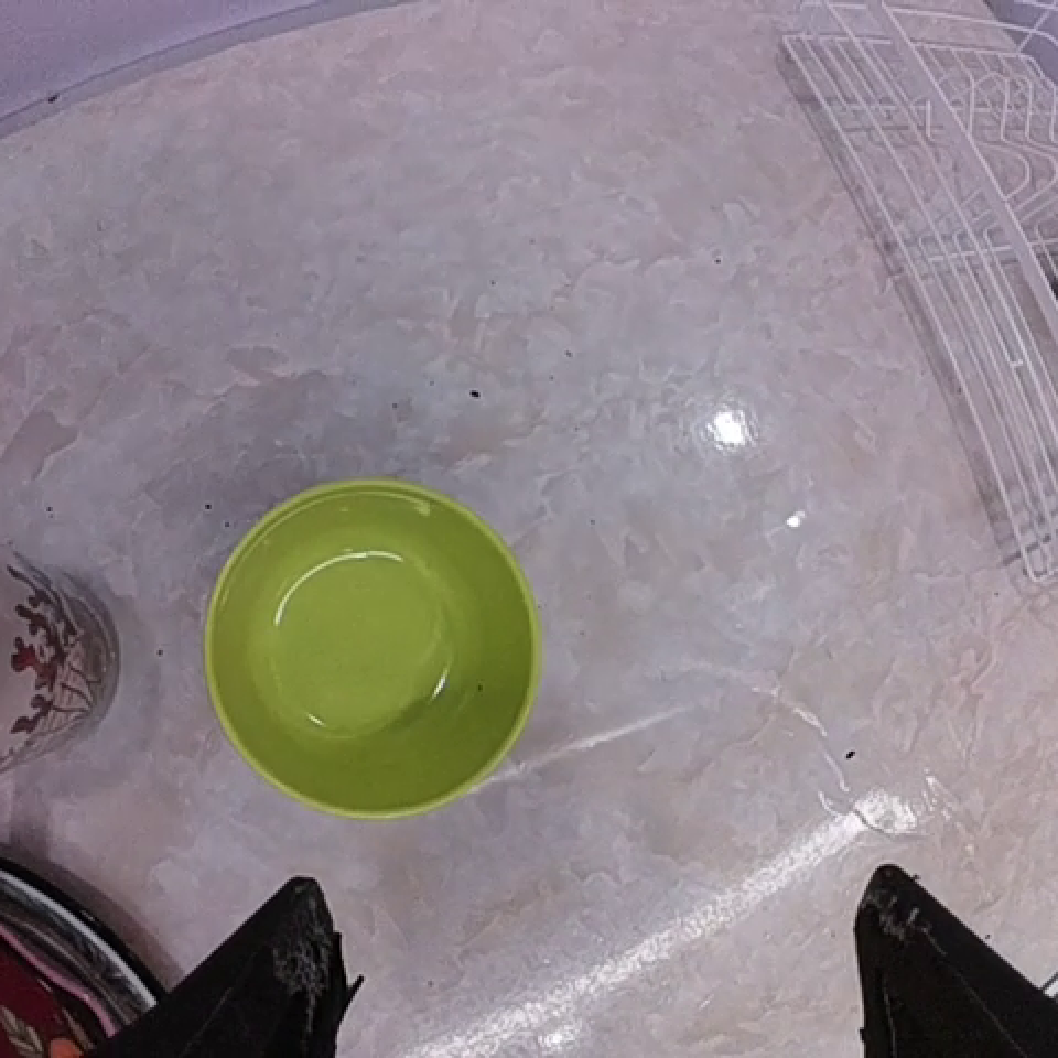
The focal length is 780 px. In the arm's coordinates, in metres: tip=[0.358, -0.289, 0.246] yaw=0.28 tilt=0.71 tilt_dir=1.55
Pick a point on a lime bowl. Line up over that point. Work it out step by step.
Lime bowl: at (373, 646)
Spot straight below the gripper: (470, 788)
Offset right in the picture ≈ -0.033 m
Offset up in the picture ≈ 0.050 m
Picture right, in the arm's axes = (cos(yaw), sin(yaw)) = (cos(0.28), sin(0.28)) = (0.961, 0.276)
Picture up, in the arm's axes = (-sin(yaw), cos(yaw)) = (-0.276, 0.961)
Move = offset right × picture right + offset up × picture up = -0.033 × (0.961, 0.276) + 0.050 × (-0.276, 0.961) = (-0.046, 0.039) m
Target = tip + move = (0.358, -0.289) + (-0.046, 0.039) = (0.312, -0.250) m
Distance to move = √((-0.046)² + 0.039²) = 0.060 m
Lined up before the move (within 0.02 m)? 0.060 ≥ 0.02, so no
